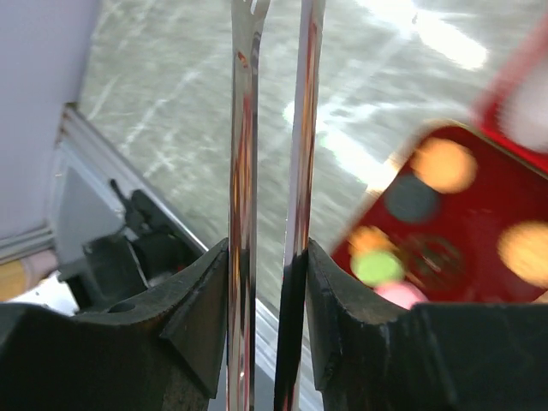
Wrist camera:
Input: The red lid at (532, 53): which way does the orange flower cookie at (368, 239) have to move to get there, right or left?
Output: right
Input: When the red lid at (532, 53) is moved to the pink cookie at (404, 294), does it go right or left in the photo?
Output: left
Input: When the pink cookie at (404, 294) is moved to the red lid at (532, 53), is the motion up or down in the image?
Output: up
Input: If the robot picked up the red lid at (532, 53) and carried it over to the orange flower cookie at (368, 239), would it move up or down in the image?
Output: down
